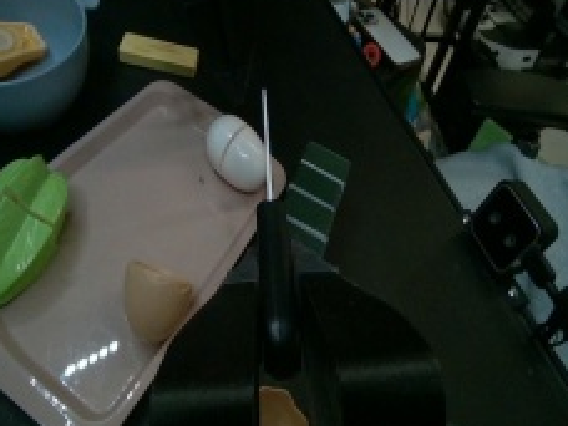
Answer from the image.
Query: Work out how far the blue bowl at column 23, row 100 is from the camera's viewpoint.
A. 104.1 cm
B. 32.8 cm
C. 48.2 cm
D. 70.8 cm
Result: B
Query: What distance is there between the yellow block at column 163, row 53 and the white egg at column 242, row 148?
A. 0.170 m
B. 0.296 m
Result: A
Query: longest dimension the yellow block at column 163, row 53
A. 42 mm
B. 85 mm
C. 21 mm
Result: B
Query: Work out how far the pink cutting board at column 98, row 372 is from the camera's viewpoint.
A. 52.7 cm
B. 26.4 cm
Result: B
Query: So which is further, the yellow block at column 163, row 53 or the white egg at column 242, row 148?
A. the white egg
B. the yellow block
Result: B
